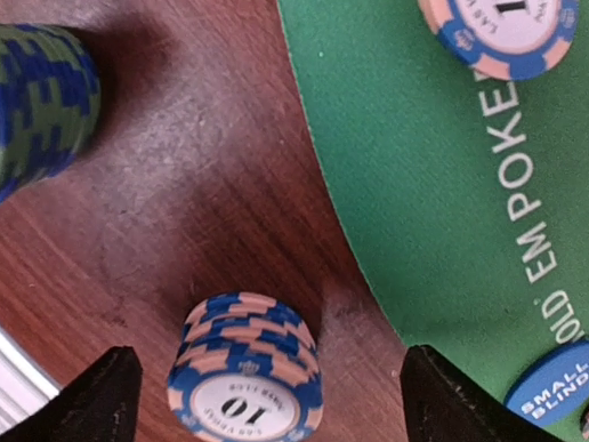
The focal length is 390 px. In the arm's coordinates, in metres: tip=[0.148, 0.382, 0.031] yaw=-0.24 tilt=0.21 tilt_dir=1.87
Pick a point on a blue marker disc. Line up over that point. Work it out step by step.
Blue marker disc: at (559, 383)
Where the gripper would land: (271, 373)
Error right in the picture ≈ 0.109 m
Error up in the picture ≈ -0.031 m
Picture right, in the arm's axes = (cos(yaw), sin(yaw)) = (cos(-0.24), sin(-0.24)) = (0.971, -0.238)
Picture up, in the arm's axes = (-sin(yaw), cos(yaw)) = (0.238, 0.971)
Move = error right × picture right + error up × picture up = 0.109 × (0.971, -0.238) + (-0.031) × (0.238, 0.971) = (0.098, -0.056) m
Goal = tip + move = (0.148, 0.382) + (0.098, -0.056) = (0.246, 0.326) m
Distance to move = √(0.098² + (-0.056)²) = 0.113 m
Lined up already (within 0.02 m)? 0.113 ≥ 0.02, so no
